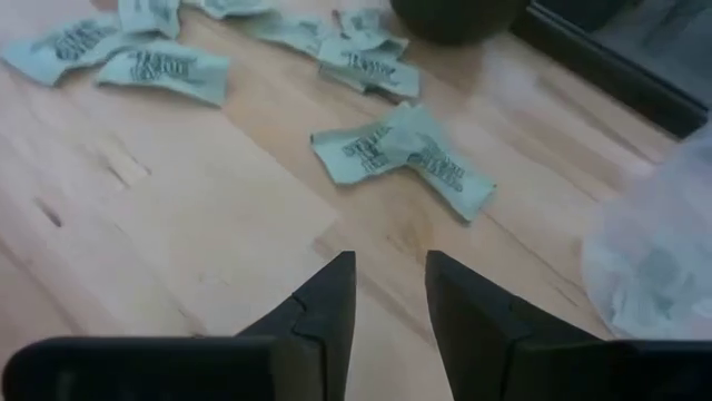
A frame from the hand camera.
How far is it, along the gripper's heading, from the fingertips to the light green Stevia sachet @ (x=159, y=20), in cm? 12.4 cm.
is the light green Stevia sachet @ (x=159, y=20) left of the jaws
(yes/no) yes
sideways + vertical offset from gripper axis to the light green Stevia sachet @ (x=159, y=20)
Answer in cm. Left: 12.0 cm, then up: 8.0 cm.
